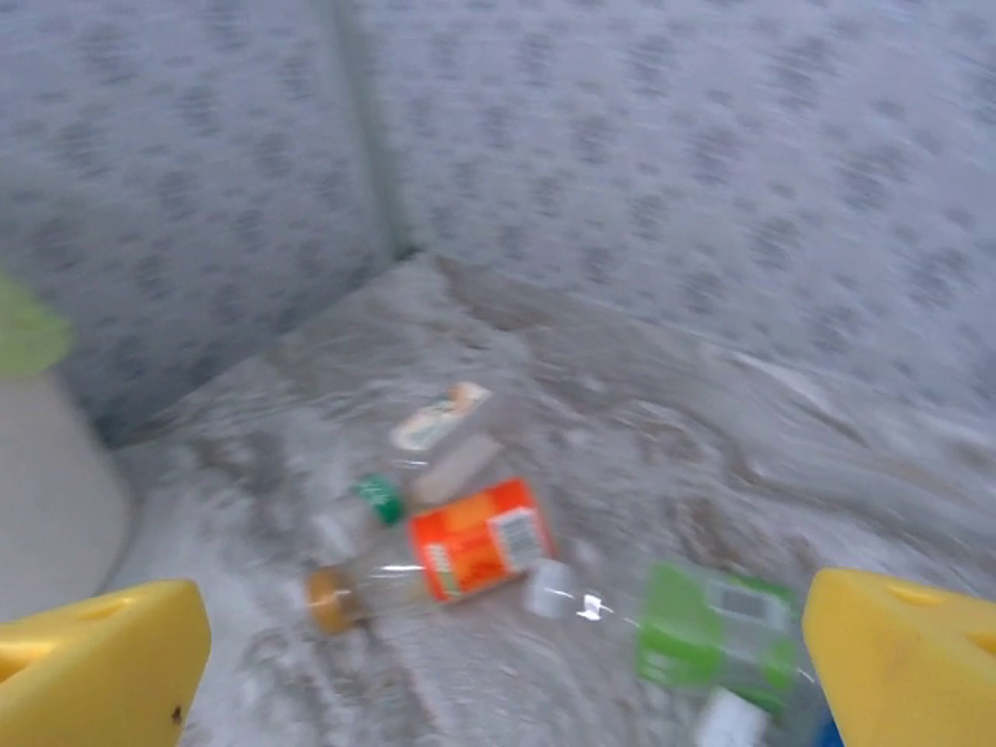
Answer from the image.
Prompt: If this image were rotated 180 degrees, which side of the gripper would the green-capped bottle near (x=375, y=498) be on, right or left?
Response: right

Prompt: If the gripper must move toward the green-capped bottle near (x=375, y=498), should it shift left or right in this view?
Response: left

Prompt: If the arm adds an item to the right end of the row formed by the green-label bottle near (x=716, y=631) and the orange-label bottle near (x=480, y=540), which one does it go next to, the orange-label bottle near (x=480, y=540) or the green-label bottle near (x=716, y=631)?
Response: the green-label bottle

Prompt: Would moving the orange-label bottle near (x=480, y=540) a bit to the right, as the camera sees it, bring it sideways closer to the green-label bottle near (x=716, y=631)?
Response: yes

